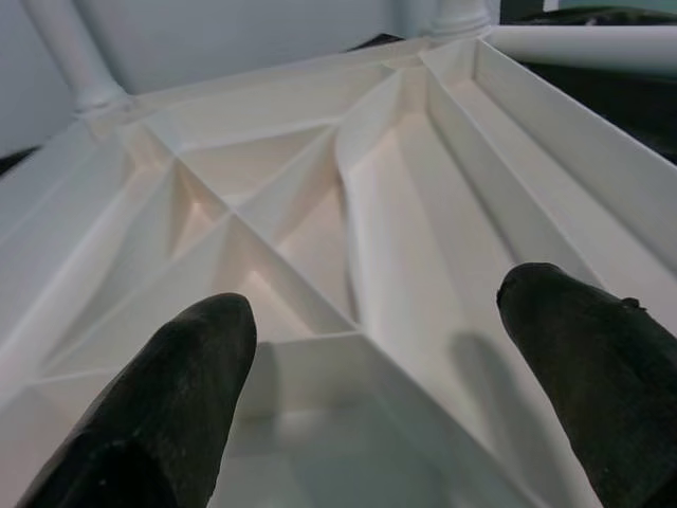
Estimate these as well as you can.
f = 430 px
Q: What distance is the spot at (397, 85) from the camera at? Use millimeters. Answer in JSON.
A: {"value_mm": 278}
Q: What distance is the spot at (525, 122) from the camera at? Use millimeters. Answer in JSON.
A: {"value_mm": 238}
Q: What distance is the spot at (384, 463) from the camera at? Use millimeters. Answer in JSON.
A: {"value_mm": 123}
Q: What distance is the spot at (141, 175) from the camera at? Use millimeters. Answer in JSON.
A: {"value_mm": 299}
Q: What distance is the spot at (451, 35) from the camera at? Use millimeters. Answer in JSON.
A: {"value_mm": 297}
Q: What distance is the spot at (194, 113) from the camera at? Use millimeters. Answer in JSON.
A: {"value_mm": 321}
